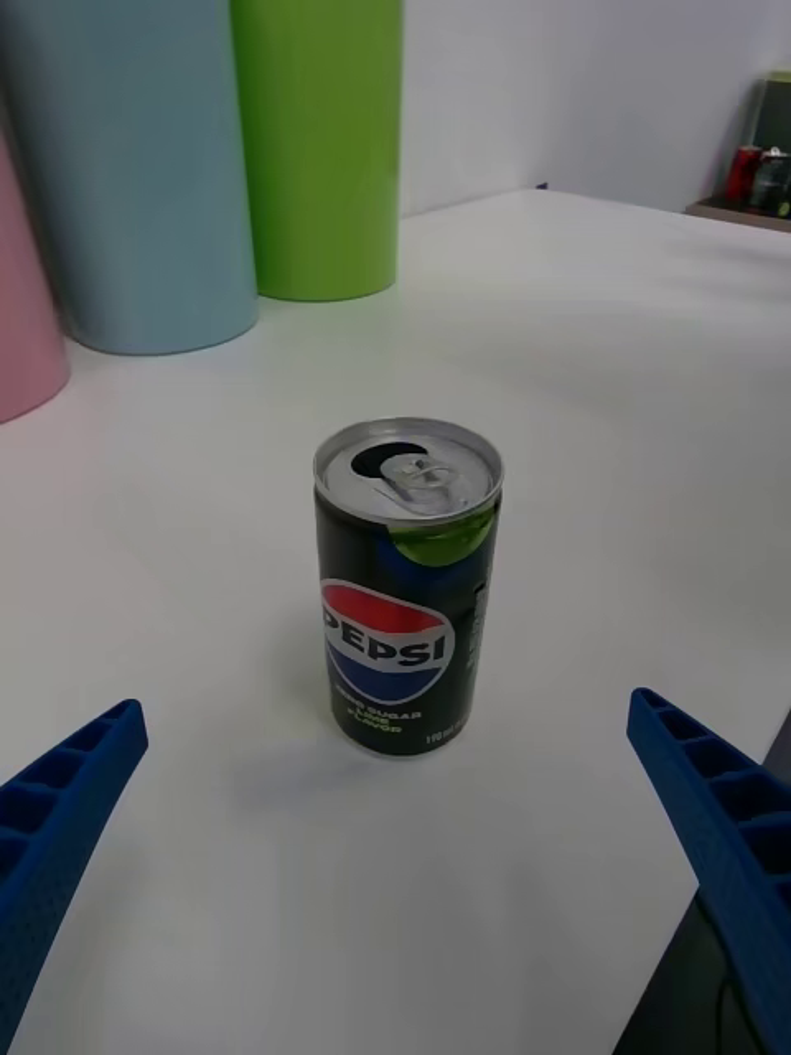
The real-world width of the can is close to 49 mm.
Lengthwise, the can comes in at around 112 mm.
